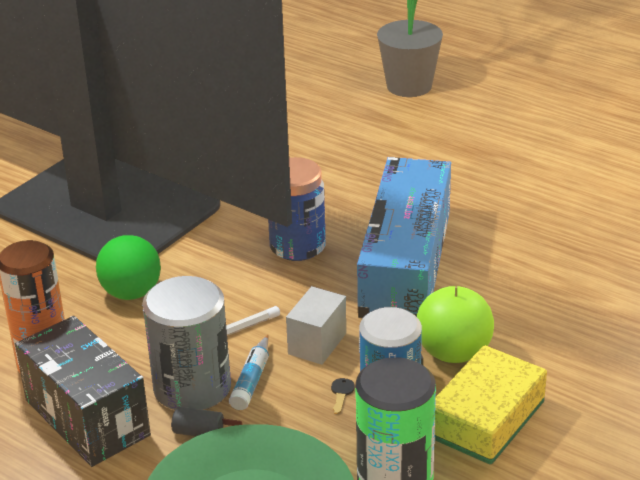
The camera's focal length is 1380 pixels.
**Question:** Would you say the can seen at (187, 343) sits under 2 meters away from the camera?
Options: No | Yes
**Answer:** Yes

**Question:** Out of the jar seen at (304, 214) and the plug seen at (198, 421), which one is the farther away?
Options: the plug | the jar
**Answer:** the jar

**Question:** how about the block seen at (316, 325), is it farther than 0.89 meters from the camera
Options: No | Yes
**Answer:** Yes

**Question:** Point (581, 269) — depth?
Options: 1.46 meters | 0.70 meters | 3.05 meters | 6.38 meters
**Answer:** 1.46 meters

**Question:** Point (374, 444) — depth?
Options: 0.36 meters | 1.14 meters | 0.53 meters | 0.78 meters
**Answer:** 1.14 meters

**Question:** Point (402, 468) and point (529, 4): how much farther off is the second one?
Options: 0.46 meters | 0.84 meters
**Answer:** 0.84 meters

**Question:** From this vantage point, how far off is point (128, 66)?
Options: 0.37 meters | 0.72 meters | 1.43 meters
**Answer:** 1.43 meters

